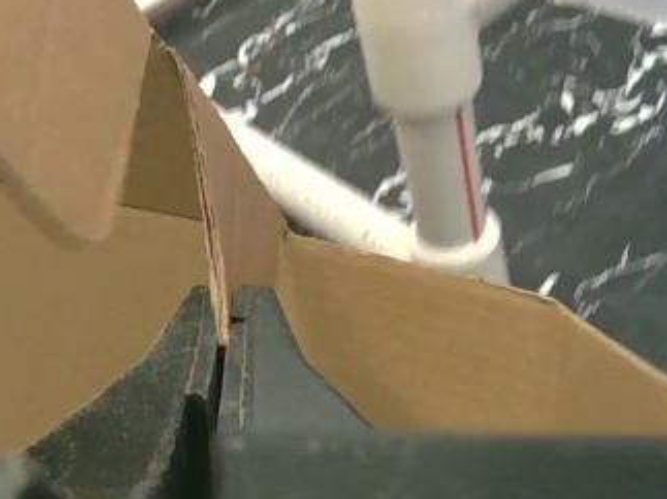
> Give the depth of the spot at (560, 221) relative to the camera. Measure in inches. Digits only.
15.3
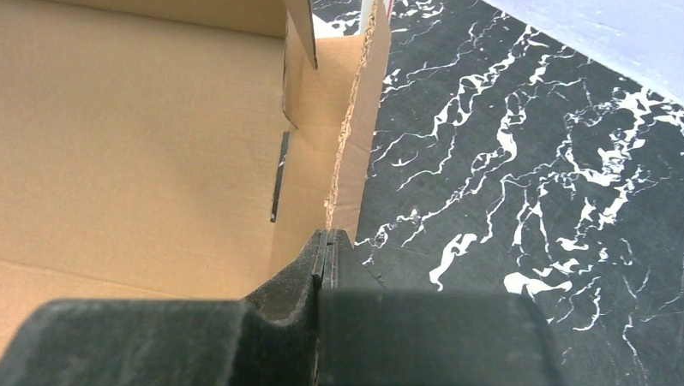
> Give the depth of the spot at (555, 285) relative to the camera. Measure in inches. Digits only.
10.4
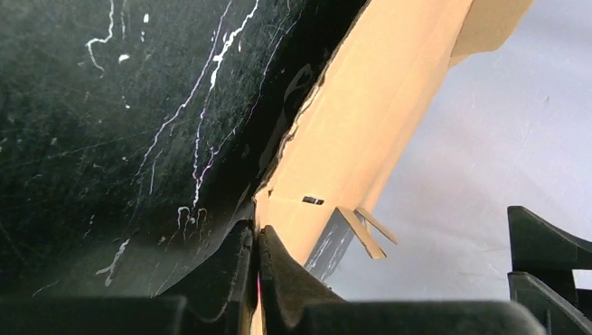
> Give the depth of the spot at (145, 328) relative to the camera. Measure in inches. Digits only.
1.2
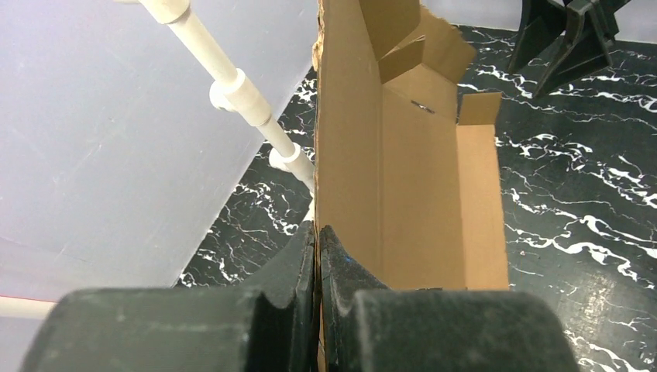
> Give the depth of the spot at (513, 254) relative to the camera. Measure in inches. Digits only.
19.2
